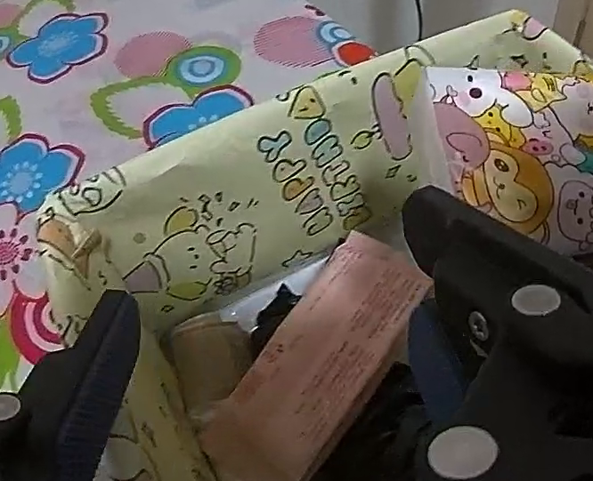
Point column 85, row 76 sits 33.8 centimeters from the camera.
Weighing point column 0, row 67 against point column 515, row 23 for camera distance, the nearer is point column 515, row 23.
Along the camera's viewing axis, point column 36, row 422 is 7.2 centimeters out.
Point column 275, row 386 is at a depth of 16.8 centimeters.
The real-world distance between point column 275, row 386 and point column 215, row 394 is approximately 3.2 centimeters.
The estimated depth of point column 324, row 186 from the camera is 19.4 centimeters.
